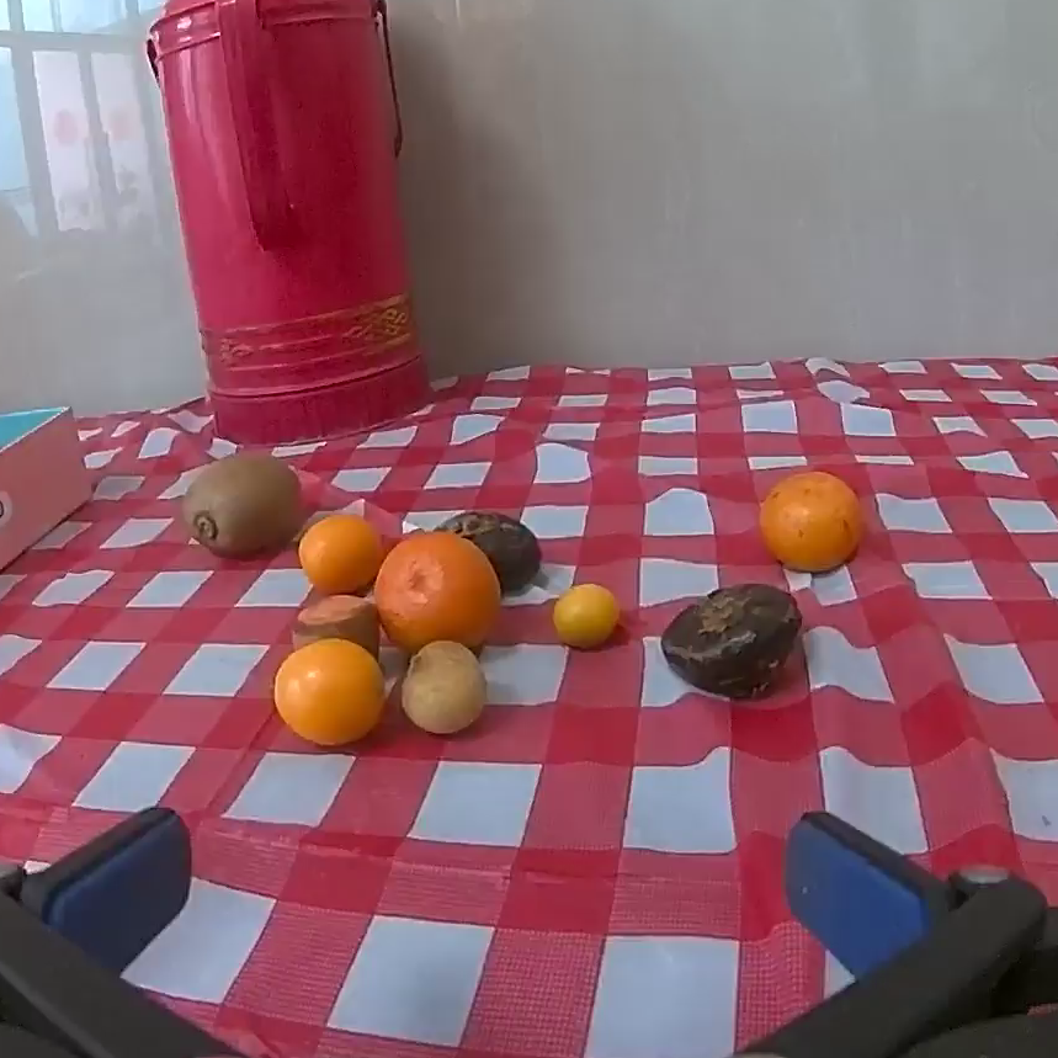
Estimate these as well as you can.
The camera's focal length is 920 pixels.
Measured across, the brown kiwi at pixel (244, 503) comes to 2.1 in.
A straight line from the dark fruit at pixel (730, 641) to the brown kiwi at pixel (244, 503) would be 9.1 in long.
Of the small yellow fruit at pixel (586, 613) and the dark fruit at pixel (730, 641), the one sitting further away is the small yellow fruit.
